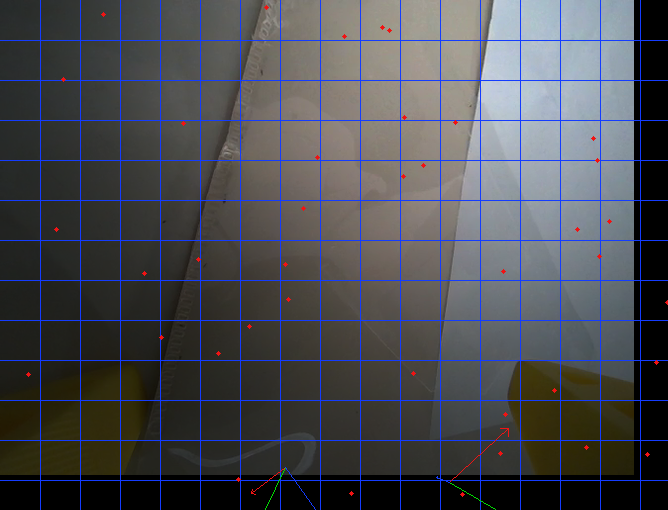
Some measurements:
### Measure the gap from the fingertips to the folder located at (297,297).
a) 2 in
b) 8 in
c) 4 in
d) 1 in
d

